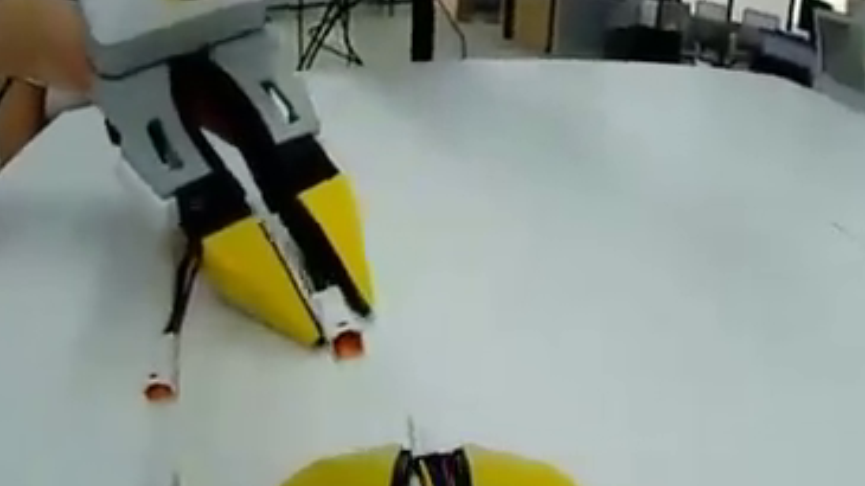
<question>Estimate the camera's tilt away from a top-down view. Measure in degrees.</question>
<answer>59</answer>
